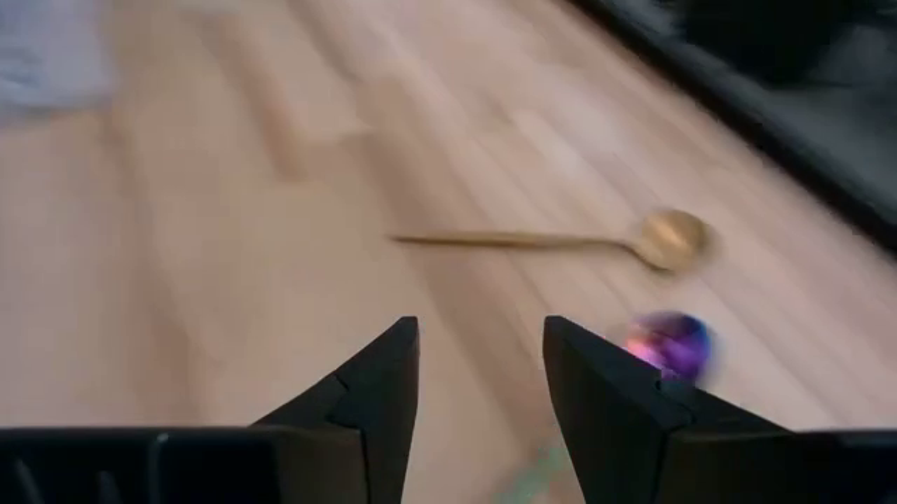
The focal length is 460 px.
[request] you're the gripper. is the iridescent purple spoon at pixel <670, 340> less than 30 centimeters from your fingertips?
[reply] Yes
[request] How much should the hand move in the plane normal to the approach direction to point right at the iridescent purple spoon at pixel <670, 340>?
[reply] Right 9.2 centimeters / down 5.4 centimeters
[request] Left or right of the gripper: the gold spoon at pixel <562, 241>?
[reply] Right
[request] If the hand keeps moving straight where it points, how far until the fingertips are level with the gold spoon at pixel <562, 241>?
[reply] 15.4 centimeters
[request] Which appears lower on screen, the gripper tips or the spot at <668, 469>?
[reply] The spot at <668, 469>
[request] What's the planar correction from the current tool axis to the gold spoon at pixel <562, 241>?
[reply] Right 5.7 centimeters / down 3.0 centimeters
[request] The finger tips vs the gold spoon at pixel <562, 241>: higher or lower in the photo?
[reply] Lower
